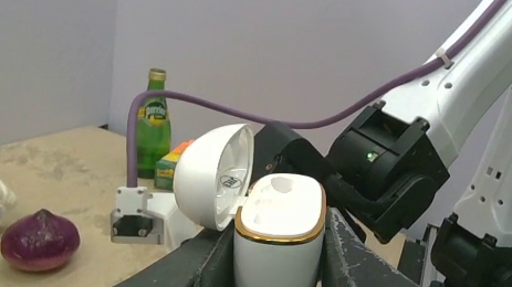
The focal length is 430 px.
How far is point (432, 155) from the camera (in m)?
0.32
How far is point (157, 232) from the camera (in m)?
0.30
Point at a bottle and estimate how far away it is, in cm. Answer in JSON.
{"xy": [153, 118], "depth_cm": 71.1}
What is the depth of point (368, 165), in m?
0.31
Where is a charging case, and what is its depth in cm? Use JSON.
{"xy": [279, 237], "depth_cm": 10.1}
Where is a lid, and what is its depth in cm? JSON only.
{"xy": [212, 173], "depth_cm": 10.3}
